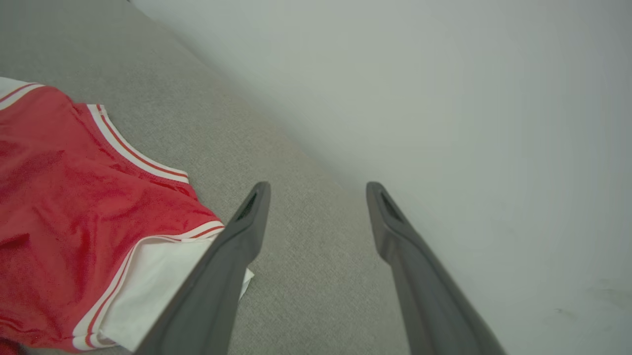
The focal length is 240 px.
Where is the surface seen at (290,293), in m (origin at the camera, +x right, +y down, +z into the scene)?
(-0.028, 0.133, 0.271)

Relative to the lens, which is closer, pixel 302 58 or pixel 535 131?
pixel 535 131

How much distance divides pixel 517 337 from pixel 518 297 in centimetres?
13.5

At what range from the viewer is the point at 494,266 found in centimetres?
47.5

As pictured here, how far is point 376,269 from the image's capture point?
1.120ft

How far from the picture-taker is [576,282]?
1.305 feet

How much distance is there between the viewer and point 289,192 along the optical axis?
360 millimetres

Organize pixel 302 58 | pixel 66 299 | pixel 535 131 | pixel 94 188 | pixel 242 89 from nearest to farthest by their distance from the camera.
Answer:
1. pixel 66 299
2. pixel 94 188
3. pixel 535 131
4. pixel 302 58
5. pixel 242 89

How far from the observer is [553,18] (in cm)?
27.7

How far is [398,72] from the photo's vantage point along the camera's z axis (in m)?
0.410

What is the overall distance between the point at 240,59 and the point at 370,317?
611 mm

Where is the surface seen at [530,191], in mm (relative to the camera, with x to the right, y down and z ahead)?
(349, 25, 379)

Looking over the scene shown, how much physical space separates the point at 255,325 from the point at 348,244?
162mm

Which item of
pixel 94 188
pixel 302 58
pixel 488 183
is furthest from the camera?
pixel 302 58

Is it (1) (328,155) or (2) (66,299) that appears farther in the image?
(1) (328,155)

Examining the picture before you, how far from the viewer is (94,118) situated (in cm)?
29.7

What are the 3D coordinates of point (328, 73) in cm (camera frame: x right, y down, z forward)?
(2.6, -20.5, 48.4)

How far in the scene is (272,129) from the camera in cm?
44.6

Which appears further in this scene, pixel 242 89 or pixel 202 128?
pixel 242 89

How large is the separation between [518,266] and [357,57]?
501mm

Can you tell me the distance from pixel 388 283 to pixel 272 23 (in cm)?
53.5

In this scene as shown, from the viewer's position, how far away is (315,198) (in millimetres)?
376

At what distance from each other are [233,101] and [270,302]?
0.350m
